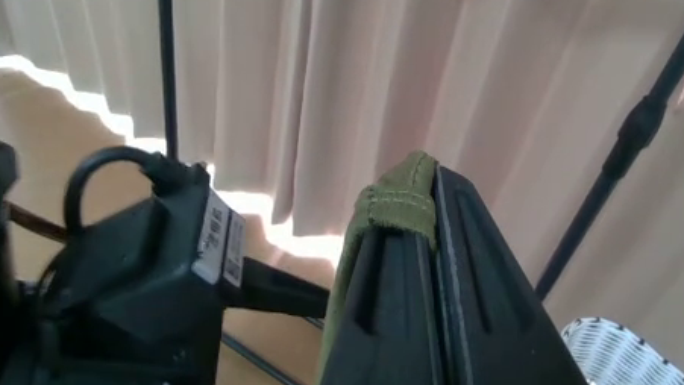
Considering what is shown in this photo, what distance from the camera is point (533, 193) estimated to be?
0.948 metres

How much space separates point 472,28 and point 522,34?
8.5 cm

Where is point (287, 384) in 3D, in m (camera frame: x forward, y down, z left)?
(1.039, 0.406, 0.114)

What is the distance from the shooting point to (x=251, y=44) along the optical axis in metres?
1.025

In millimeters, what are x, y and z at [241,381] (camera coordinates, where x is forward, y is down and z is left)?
(1042, 398, 209)

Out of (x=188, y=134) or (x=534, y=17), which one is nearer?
(x=534, y=17)

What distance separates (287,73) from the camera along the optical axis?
1.051 meters

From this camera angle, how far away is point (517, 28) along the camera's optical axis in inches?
30.87

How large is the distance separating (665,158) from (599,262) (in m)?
0.271

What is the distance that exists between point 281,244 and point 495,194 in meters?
0.593

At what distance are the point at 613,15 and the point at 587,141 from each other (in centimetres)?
22.1

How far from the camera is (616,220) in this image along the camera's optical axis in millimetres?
900

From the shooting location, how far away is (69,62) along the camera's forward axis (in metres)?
1.365

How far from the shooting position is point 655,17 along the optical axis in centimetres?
68.4

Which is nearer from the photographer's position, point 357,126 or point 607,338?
point 607,338

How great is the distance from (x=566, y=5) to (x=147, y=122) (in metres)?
1.025

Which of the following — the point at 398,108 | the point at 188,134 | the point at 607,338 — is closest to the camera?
the point at 607,338

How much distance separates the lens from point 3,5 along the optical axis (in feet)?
4.361

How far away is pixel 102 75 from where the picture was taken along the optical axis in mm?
1319

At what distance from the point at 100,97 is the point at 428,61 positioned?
3.105 ft

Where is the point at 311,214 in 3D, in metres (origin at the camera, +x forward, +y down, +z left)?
(1.252, 0.057, 0.074)

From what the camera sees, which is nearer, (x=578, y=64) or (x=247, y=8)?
(x=578, y=64)

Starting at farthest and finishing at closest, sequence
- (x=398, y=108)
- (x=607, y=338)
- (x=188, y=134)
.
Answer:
(x=188, y=134) → (x=398, y=108) → (x=607, y=338)
